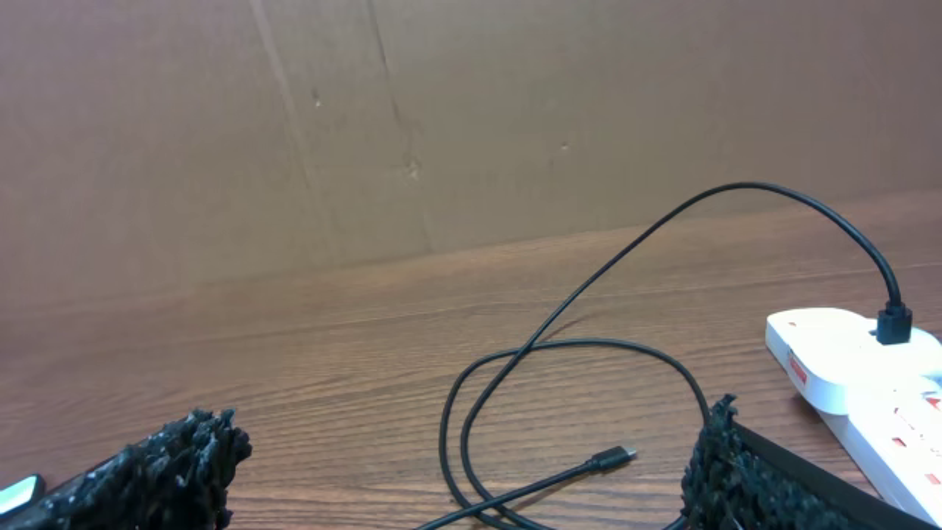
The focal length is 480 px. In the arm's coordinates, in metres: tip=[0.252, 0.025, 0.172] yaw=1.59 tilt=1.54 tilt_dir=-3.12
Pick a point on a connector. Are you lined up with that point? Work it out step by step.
Connector: pixel (894, 318)
Going straight down, the gripper lands: below the picture
Error right in the picture ≈ 0.213 m
Error up in the picture ≈ 0.149 m
Picture right, in the arm's axes = (cos(yaw), sin(yaw)) = (cos(1.59), sin(1.59)) = (-0.019, 1.000)
Picture up, in the arm's axes = (-sin(yaw), cos(yaw)) = (-1.000, -0.019)
Move = error right · picture right + error up · picture up = 0.213 · (-0.019, 1.000) + 0.149 · (-1.000, -0.019) = (-0.153, 0.210) m
Target = tip + move = (0.252, 0.025) + (-0.153, 0.210) = (0.099, 0.235) m
Distance to move = √((-0.153)² + 0.210²) = 0.260 m
Lined up (within 0.02 m)? 0.260 ≥ 0.02, so no
